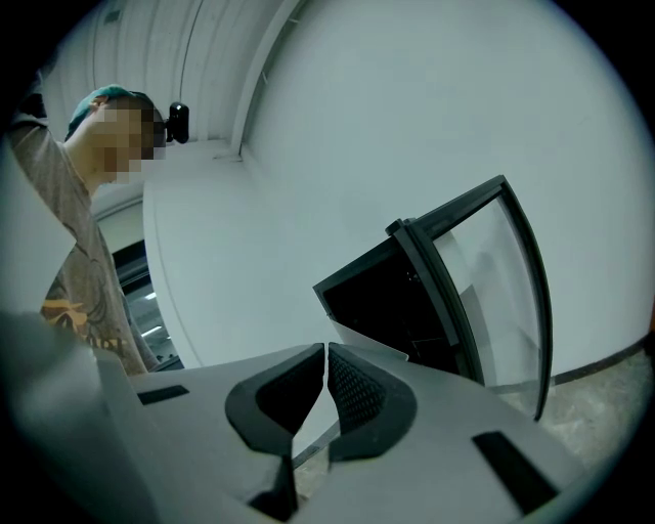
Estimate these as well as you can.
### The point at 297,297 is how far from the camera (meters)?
about 1.107 m

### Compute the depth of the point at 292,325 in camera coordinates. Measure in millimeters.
about 1009 mm

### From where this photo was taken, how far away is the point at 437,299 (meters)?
about 0.213 m

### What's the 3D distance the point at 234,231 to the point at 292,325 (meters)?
about 0.814 m

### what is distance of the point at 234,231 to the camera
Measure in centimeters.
about 105.8 cm

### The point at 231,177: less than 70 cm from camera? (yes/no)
no

